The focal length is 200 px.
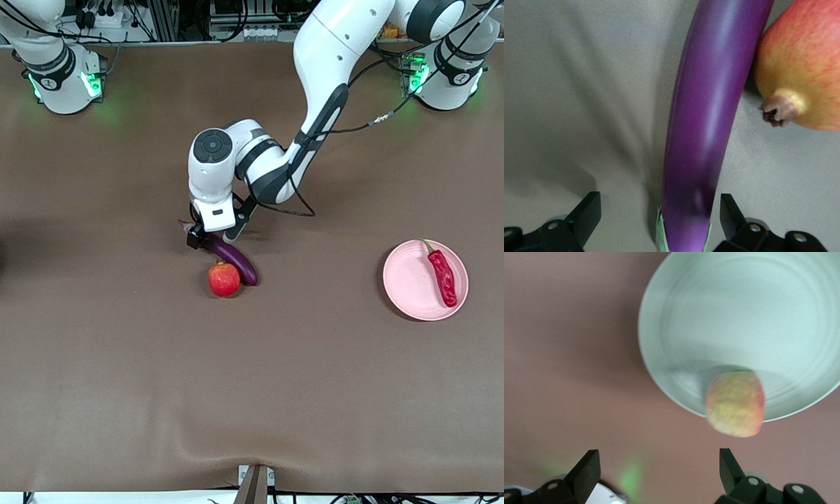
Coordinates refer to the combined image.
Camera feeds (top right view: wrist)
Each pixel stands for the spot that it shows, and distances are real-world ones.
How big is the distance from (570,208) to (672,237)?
0.079m

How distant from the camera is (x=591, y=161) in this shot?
0.143 meters

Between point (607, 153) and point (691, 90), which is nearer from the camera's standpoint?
point (691, 90)

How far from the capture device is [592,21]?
0.400ft

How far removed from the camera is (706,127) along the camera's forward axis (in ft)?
0.350

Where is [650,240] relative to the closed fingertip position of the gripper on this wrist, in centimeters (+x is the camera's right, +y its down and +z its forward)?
(-0.8, 3.0, 0.1)

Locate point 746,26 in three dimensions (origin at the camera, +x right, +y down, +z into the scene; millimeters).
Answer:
(35, -49, 97)

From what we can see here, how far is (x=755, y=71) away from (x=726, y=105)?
0.030m

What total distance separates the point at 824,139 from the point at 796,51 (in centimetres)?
10.4

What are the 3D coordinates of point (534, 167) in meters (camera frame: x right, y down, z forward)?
(-0.097, 0.027, 0.140)

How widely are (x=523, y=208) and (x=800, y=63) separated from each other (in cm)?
19.6

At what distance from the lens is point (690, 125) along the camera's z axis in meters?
0.108

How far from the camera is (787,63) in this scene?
0.094 m

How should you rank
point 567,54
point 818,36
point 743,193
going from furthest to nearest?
1. point 743,193
2. point 567,54
3. point 818,36

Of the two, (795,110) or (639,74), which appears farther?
(639,74)

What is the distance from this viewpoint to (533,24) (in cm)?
11.9

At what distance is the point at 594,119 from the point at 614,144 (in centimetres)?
2.2

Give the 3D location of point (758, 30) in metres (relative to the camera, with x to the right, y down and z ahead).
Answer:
(0.043, -0.049, 0.102)

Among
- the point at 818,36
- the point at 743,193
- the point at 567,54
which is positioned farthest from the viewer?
the point at 743,193

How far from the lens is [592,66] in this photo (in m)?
0.128

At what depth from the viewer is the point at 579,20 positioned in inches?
4.76

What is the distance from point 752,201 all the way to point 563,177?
0.148m

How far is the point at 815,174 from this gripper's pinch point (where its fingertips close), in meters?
0.130

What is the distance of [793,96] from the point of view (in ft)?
0.316

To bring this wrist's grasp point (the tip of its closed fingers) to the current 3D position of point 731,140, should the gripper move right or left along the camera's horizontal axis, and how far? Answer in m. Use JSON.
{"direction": "right", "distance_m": 0.053}

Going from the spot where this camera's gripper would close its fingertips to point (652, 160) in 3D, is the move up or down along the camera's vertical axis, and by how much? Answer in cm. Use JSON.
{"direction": "up", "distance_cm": 3.9}

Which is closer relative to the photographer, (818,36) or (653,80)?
(818,36)
